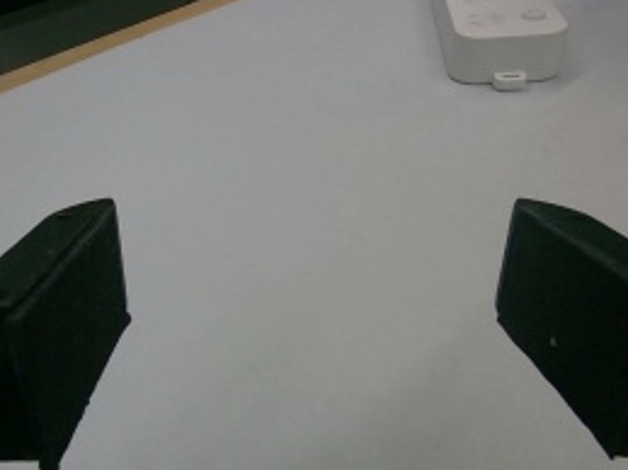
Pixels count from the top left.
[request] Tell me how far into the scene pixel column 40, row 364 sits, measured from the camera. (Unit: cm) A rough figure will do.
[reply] 7cm
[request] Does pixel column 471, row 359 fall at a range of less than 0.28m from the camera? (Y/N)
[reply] Y
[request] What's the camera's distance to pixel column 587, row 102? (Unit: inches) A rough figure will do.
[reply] 13in
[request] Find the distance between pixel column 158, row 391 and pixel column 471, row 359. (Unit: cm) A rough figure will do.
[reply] 12cm
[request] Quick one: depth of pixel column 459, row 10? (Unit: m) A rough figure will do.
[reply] 0.38m
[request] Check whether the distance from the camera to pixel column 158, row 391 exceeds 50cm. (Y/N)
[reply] N
